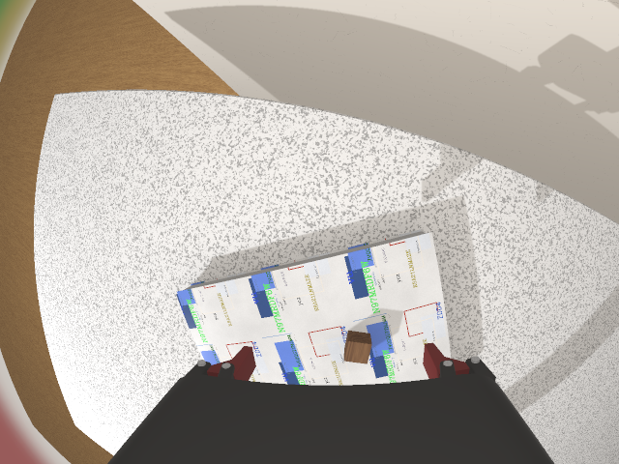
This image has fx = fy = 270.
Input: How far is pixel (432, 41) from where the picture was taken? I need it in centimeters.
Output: Depth: 32.6 cm.
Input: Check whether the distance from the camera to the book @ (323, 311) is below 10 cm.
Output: no
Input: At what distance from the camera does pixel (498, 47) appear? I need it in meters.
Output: Close to 0.267 m.
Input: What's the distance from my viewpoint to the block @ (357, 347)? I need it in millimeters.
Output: 184 mm, roughly.
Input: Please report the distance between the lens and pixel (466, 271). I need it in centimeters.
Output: Roughly 20.8 cm.
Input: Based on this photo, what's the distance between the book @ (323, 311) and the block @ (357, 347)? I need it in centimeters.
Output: Somewhere around 3.8 cm.
